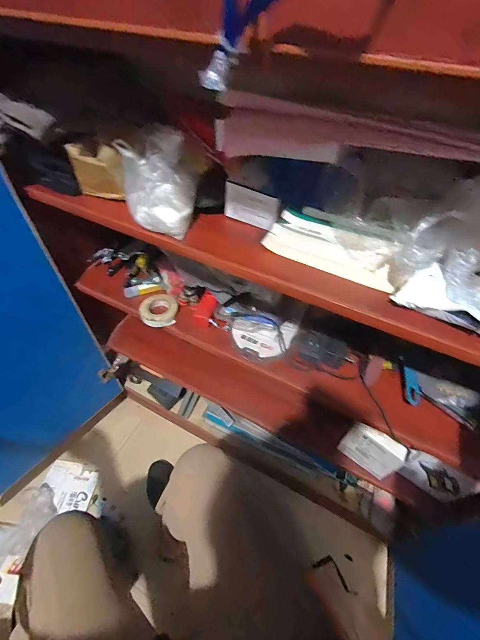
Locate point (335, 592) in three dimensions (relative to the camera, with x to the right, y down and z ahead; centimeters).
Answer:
(17.4, 49.4, 56.5)

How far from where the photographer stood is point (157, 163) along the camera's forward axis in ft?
1.346

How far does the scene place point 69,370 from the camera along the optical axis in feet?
3.036

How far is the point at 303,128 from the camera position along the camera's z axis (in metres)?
0.407

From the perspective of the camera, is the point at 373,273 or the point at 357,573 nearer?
the point at 373,273

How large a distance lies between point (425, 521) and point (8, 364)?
3.525 ft

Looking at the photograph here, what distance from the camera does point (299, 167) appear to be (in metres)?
0.433

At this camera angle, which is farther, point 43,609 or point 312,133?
point 43,609

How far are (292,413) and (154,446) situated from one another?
0.480 metres

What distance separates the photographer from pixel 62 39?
38.6 cm

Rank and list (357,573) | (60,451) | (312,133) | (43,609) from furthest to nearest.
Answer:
(60,451) → (357,573) → (43,609) → (312,133)

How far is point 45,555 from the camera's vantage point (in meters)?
0.532

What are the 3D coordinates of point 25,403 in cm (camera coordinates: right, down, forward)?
(-60.8, 23.6, 88.2)

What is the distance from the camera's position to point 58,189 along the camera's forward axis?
1.858 feet

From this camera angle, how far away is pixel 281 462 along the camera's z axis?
924 millimetres

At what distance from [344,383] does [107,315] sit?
0.793 meters

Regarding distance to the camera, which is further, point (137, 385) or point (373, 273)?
point (137, 385)

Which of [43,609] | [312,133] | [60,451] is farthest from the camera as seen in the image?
[60,451]

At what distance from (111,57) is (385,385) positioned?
0.699 metres

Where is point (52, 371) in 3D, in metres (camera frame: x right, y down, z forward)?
(-0.541, 0.148, 0.899)

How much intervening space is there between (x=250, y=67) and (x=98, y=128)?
10.57 inches

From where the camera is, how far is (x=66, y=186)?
22.21 inches

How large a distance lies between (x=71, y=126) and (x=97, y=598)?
798mm
